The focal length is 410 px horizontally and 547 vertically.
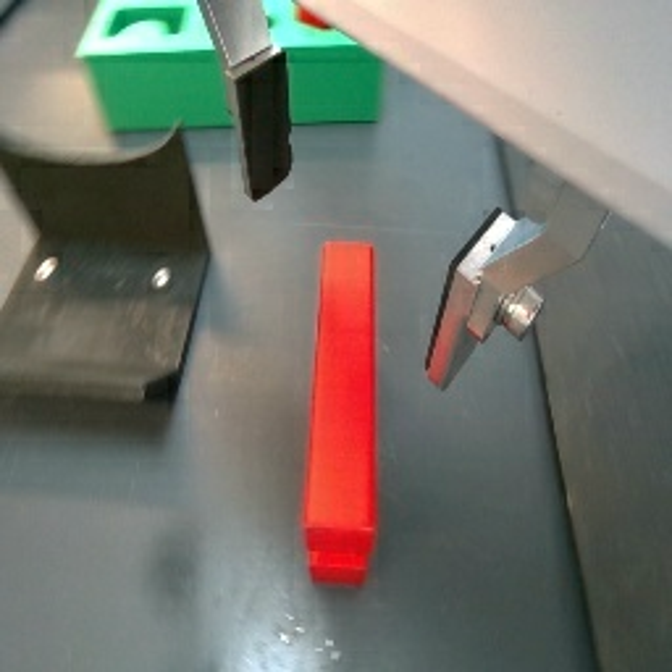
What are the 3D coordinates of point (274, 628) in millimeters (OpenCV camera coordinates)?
(-24, 96, 178)

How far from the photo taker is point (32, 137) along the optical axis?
1.106ft

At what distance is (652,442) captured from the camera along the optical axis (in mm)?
175

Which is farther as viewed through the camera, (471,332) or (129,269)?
(129,269)

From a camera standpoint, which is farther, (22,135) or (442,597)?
(22,135)

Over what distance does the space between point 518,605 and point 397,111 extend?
0.292 metres

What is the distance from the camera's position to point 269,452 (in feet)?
0.704

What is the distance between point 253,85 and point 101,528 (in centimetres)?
16.9

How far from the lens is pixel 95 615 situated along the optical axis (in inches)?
7.13

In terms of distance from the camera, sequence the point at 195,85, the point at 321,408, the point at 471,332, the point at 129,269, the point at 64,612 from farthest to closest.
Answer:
the point at 195,85
the point at 129,269
the point at 64,612
the point at 321,408
the point at 471,332

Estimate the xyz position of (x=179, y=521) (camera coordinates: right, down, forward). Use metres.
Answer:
(-0.073, 0.068, 0.199)

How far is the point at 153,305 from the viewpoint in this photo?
0.249 metres

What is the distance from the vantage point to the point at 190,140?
13.18 inches

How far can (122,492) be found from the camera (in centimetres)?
20.6

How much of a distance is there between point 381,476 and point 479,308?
11.3 cm

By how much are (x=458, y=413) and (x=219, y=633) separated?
5.65 inches

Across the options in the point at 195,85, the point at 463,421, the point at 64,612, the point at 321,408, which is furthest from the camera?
the point at 195,85

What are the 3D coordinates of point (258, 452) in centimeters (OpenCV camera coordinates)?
(-3.7, 4.6, 21.5)

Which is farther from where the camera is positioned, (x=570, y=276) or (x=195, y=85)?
(x=195, y=85)

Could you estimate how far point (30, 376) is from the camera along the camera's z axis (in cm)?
19.2

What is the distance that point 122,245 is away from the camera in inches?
10.62

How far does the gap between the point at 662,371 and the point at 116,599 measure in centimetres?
25.7

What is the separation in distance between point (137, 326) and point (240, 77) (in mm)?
142
